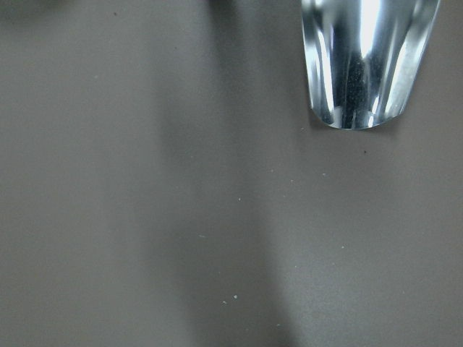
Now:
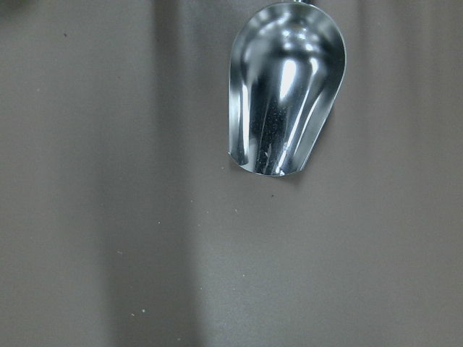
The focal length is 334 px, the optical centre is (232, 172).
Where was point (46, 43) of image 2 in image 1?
[98, 26]
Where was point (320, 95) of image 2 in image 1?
[412, 27]
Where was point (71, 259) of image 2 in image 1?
[153, 248]
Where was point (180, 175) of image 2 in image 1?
[256, 144]
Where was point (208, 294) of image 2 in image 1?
[305, 272]
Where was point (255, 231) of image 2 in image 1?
[349, 196]
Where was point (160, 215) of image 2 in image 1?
[240, 191]
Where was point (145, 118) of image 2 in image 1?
[210, 87]
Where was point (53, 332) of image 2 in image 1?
[144, 326]
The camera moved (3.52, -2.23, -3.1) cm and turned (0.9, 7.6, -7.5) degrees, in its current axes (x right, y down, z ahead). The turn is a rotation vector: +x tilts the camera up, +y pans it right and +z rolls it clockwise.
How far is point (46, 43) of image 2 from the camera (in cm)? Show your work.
Same point in image 1: (98, 26)
Lens distortion: small
With the camera's turn undone = (98, 26) rotated by (-0.9, -7.6, 7.5) degrees = (66, 3)
Parallax in y = 3 − 43 = -40 px
Pixels from centre = 3 − 172 = -169 px
Depth = (focal length × move down − pixels from centre × move ahead) ÷ parallax = (334 × (-2.23) − (-169) × (-3.1)) ÷ (-40) = (-744.82 − 523.9) ÷ (-40) = -1268.72 ÷ (-40) = 31.7 cm
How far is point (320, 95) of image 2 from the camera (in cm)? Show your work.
Same point in image 1: (412, 27)
Lens distortion: small
With the camera's turn undone = (412, 27) rotated by (-0.9, -7.6, 7.5) degrees = (373, 62)
Parallax in x = 373 − 320 = 53 px
Pixels from centre = 373 − 232 = 141 px
Depth = (focal length × move right − pixels from centre × move ahead) ÷ parallax = (334 × 3.52 − 141 × (-3.1)) ÷ 53 = (1175.68 − (-437.1)) ÷ 53 = 1612.78 ÷ 53 = 30.4 cm
